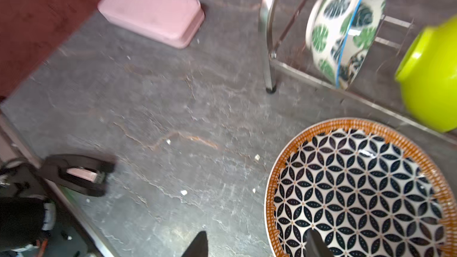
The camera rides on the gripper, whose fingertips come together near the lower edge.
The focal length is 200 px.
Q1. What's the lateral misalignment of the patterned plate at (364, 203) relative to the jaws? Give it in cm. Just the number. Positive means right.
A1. 13.9

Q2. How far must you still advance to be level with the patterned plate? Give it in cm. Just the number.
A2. 11.9

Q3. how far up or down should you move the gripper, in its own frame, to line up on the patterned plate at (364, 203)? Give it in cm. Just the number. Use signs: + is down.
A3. 9.9

